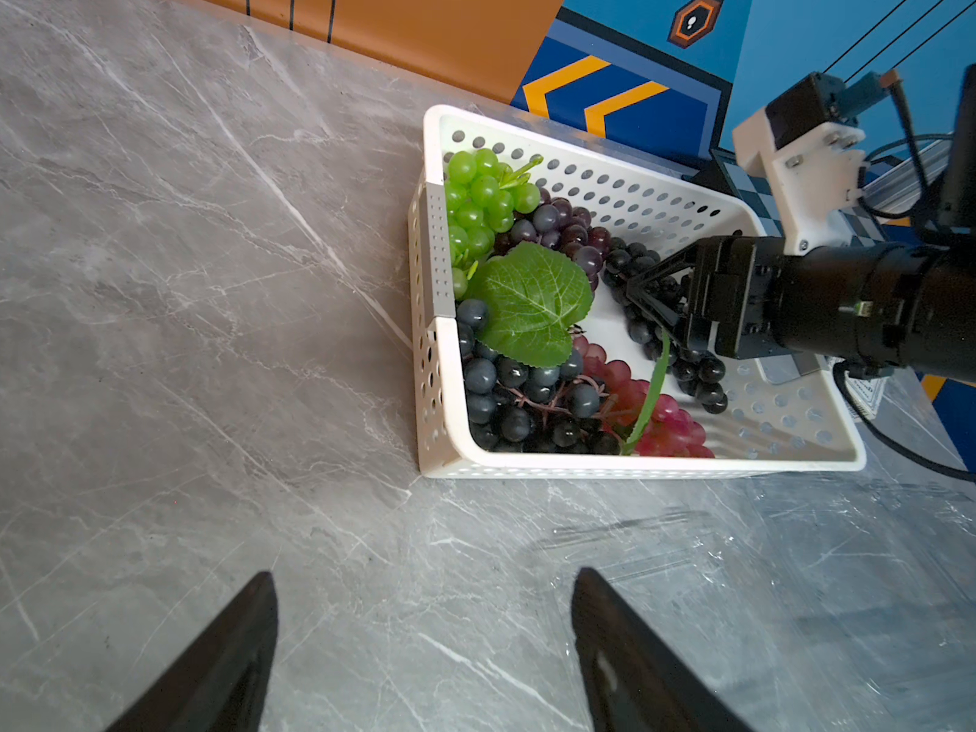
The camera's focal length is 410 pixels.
Prompt: Depth reading at the white basket at (785,425) (metres)? Number only.
Response: 0.302

Prompt: Left/right offset of the white basket at (785,425) with respect to the end effector (metres)? Number only. Use signs: + is left.
Response: -0.263

Prompt: Left/right offset of the green leaf at (533,288) with respect to the end effector (metres)? Number only. Positive means left.
Response: -0.062

Prompt: Operator here: in the gripper camera, should I jog up or down to aim at the green leaf at (533,288)?
Response: up

